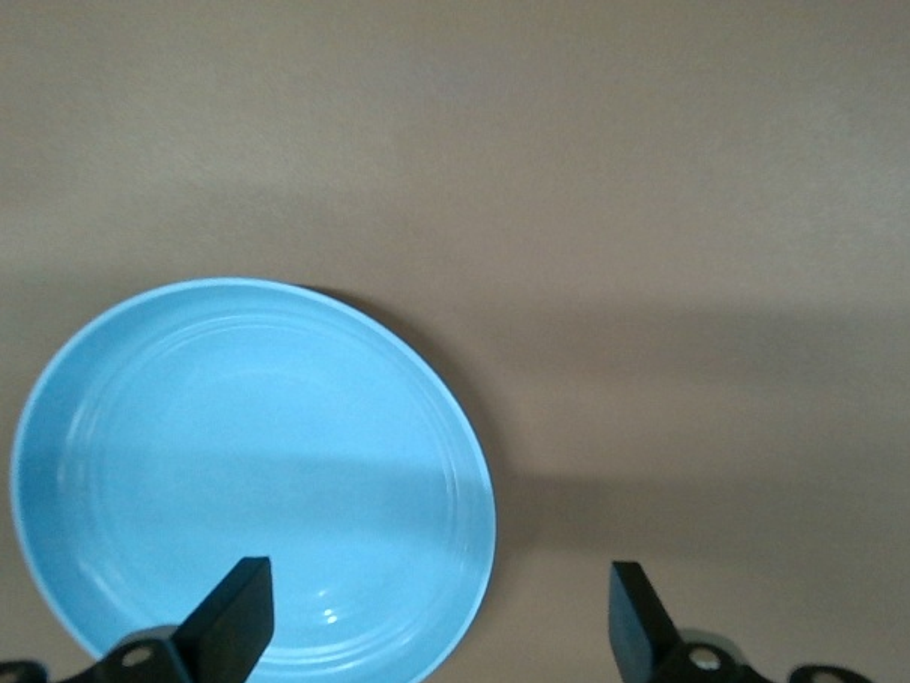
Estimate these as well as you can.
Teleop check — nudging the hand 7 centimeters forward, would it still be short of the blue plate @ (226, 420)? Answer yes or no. yes
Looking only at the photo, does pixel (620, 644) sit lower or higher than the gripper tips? Pixel (620, 644) is lower in the photo.
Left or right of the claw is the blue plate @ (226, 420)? For the blue plate @ (226, 420), it's left.
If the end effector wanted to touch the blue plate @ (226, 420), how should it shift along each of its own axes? Shift 10.0 centimeters left, 2.5 centimeters up and 9.0 centimeters forward.
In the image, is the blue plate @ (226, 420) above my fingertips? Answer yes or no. Yes.
